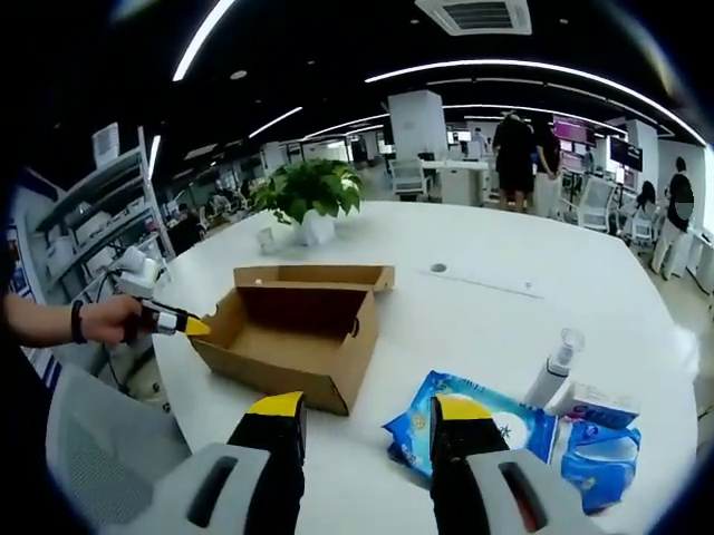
Query: Quick one: depth of the spot at x=289, y=426? In centimetres, please. No need to be exact. Leave out the unit.
Result: 7
Query: Looking at this photo, what's the depth of the blue packet at x=533, y=428? In centimetres, please. No need to be exact. Leave out the unit.
Result: 17
Query: the spot at x=184, y=154 vs the spot at x=520, y=204, which is further away
Result: spot at x=184, y=154
Query: How much distance lies between the spot at x=520, y=204 and the blue packet at x=533, y=428, point to point? In centimetres, please. No need to be exact. Leave out the unit.
Result: 281
Query: Not the pixel distance, the real one: how far is the spot at x=184, y=154 from the spot at x=333, y=302? In centimetres, please. No need to be exact. Leave out the unit.
Result: 581
Query: Estimate, in the real 3D scene, the distance from the spot at x=204, y=214 to the spot at x=227, y=171. In centimetres, please. No need to be exact. Leave out the unit.
Result: 125
